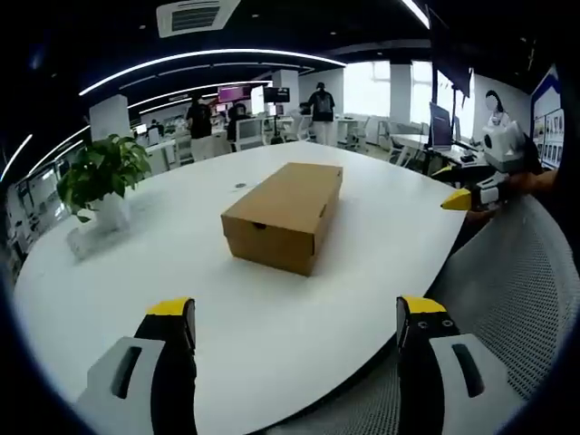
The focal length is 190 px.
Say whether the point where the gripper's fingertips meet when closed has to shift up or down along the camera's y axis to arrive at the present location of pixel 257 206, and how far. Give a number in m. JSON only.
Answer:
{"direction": "up", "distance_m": 0.066}

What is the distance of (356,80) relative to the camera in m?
4.567

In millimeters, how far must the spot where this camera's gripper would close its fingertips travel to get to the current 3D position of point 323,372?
141

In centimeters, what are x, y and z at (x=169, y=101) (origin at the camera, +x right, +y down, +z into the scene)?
(-433.9, -388.8, 453.8)

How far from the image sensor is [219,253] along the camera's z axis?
0.349 m

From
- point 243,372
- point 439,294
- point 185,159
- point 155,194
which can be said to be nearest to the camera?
point 243,372

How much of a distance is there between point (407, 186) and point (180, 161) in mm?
3162

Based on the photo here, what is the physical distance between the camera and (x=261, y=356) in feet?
0.606

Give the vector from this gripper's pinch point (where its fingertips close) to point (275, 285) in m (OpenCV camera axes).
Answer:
(-0.030, 0.059, 0.160)

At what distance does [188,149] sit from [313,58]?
169.74 inches

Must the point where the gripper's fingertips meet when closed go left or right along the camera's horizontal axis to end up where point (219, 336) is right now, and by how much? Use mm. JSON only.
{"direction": "left", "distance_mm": 101}

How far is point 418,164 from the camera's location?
217.4cm

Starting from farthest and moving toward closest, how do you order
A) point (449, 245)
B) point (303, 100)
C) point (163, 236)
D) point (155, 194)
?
point (303, 100)
point (155, 194)
point (163, 236)
point (449, 245)

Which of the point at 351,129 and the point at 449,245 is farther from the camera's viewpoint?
the point at 351,129

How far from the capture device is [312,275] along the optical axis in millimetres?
299

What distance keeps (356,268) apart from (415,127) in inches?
196.52

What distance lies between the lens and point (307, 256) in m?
0.272

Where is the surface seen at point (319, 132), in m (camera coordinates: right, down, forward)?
(0.477, -1.754, 3.777)

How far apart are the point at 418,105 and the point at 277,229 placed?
5362mm

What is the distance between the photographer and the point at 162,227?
0.431 metres

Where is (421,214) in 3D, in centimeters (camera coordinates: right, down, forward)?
(33.9, -0.4, 44.1)

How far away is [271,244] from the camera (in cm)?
28.5

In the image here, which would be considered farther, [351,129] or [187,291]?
[351,129]

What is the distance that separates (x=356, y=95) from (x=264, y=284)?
6.143 meters

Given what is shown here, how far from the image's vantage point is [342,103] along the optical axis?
526.0 cm

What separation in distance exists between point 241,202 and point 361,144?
4863mm

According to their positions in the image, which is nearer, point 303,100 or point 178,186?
point 178,186
